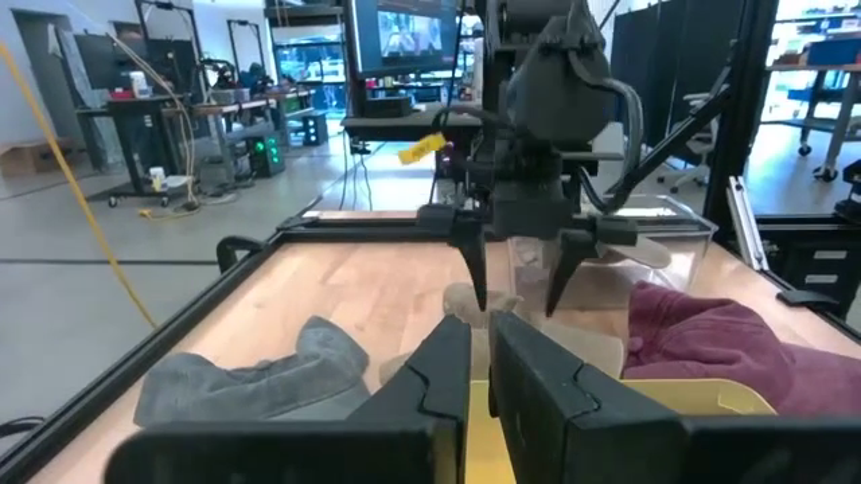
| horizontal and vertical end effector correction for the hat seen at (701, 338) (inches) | 8.6 to the right / 5.7 down |
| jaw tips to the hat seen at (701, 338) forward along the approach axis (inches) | 8.8 |
